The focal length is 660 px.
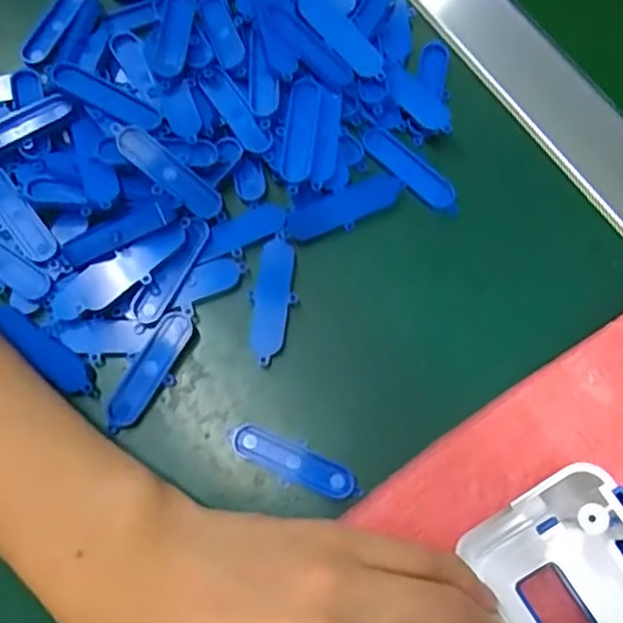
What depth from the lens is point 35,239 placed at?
0.972 ft

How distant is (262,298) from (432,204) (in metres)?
0.090

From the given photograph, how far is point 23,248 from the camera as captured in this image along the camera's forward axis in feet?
0.969

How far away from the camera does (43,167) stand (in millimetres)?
298

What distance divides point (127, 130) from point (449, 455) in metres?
0.194

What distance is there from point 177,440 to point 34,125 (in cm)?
15.9

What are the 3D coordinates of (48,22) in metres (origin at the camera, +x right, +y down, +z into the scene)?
(-0.135, -0.149, 0.338)

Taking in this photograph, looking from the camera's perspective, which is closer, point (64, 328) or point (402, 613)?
point (402, 613)

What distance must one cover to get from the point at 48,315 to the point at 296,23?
7.03 inches

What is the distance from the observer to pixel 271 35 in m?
0.310

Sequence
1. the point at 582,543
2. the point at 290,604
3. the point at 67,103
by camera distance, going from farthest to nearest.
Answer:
the point at 67,103 → the point at 582,543 → the point at 290,604

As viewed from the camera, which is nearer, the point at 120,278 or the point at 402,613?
the point at 402,613

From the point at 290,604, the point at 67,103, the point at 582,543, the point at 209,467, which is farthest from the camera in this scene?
the point at 67,103

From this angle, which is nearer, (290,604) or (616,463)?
(290,604)

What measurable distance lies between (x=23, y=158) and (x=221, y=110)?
0.304ft

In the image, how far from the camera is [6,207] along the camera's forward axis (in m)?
0.297

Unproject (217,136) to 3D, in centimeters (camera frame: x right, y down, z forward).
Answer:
(-4.4, -8.2, 30.6)

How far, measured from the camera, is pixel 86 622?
0.210 metres

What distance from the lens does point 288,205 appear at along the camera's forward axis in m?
0.299

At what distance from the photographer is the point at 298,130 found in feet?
0.989

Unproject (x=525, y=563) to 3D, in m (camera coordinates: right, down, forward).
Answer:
(0.080, 0.094, 0.246)

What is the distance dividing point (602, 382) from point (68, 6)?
31.6 cm

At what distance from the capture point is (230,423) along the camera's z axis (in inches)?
10.92
